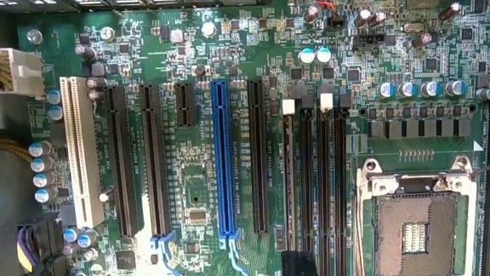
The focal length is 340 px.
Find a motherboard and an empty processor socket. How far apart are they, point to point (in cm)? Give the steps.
Motherboard: pixel (196, 63), depth ≈ 19.5 cm
Empty processor socket: pixel (417, 233), depth ≈ 21.0 cm
Offset across the image ≈ 17.0 cm
Depth offset = 21.0 − 19.5 = 1.5 cm
Distance = √(offset across the image² + depth offset²) = √(17.0² + 1.5²) = 17.1 cm
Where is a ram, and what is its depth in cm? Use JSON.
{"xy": [290, 198], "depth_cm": 20.5}
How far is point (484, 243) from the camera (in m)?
0.21
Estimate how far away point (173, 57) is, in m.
0.20
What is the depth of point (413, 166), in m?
0.20
